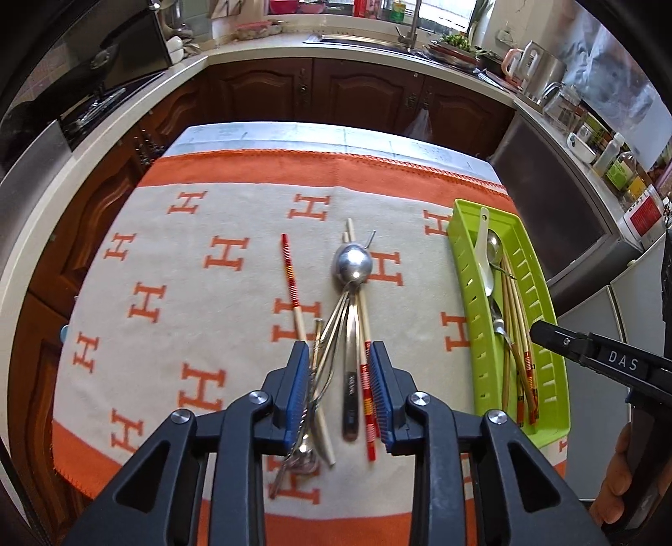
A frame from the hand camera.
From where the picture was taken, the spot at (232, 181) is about 12.8 inches away.
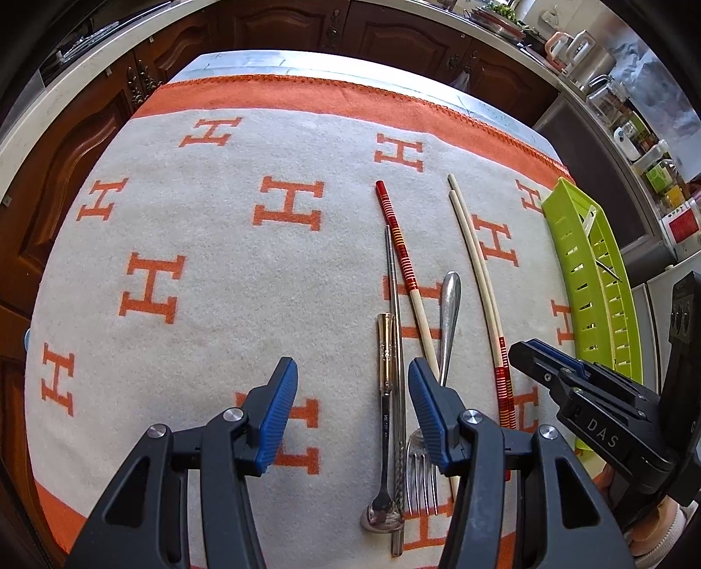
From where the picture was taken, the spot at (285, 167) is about 7.3 inches away.
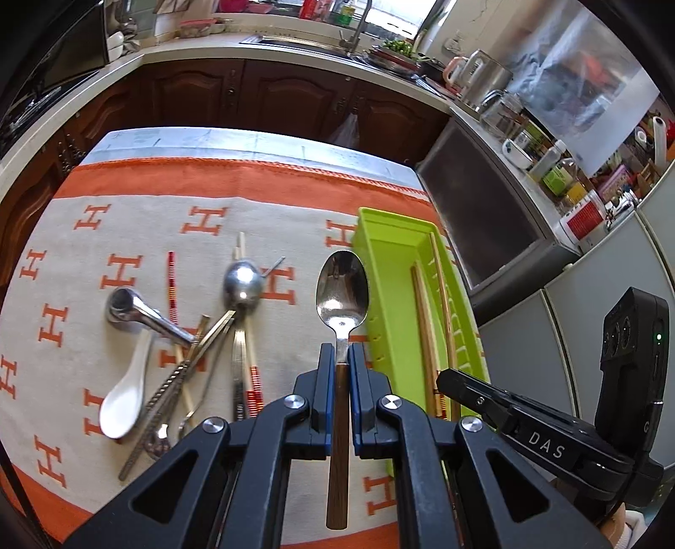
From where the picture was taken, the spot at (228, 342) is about 8.5 inches away.
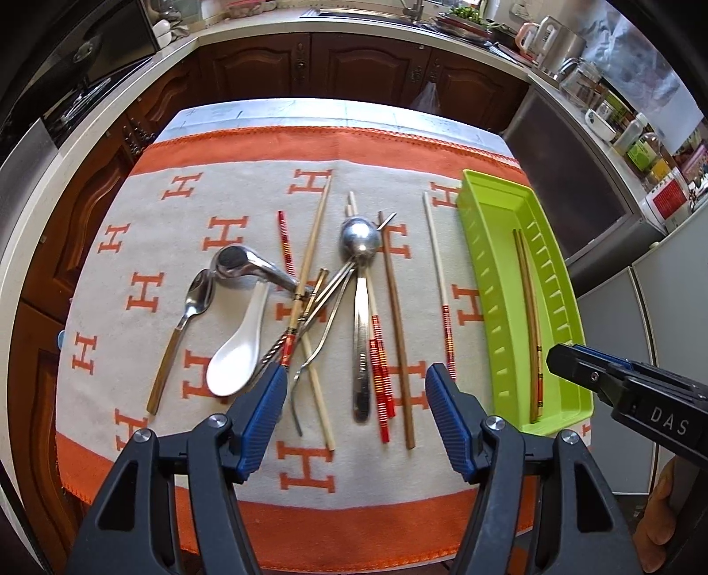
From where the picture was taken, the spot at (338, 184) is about 11.9 inches away.
